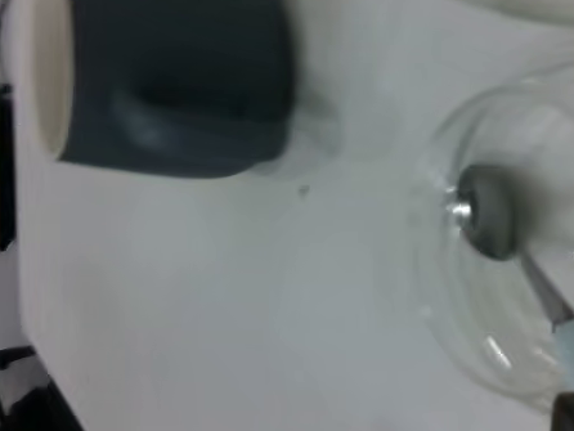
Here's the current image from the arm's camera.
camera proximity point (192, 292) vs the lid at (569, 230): lid at (569, 230)
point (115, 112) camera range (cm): 27.7
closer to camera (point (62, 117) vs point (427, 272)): point (427, 272)
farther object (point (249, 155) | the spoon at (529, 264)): point (249, 155)
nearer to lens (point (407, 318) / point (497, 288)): point (497, 288)
